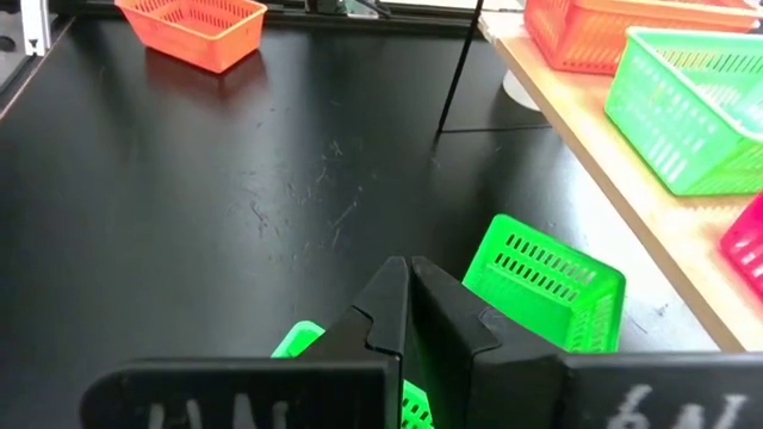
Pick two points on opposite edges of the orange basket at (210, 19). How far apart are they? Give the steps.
True size ≈ 14.6 cm
Edge pixels: (137, 36), (260, 36)
Size in pixels = 260 - 137 = 123 px
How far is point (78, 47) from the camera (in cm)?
47.4
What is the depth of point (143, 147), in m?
0.391
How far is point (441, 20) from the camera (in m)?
0.620
